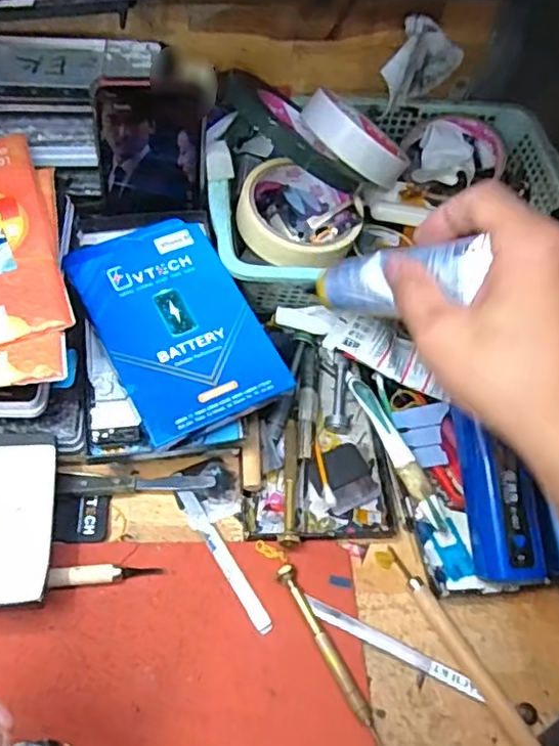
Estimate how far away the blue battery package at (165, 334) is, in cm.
41.7
